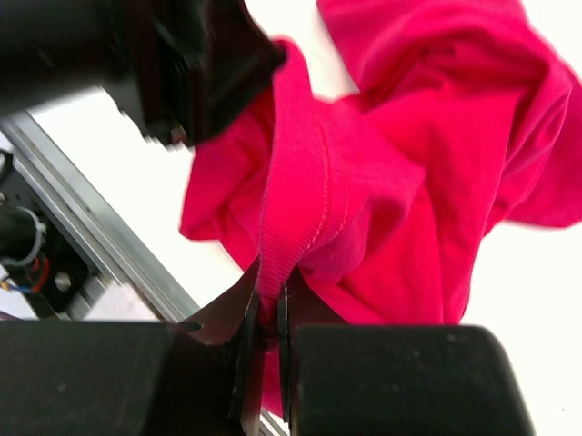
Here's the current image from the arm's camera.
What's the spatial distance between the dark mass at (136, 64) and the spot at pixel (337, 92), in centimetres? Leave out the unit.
22.6
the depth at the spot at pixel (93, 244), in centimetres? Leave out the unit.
39.7
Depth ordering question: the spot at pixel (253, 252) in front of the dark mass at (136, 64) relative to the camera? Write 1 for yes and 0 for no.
0
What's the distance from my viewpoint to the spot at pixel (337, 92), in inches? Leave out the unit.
12.7
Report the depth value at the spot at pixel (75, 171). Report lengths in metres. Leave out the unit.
0.418
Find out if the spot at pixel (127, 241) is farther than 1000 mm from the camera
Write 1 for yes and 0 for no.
0
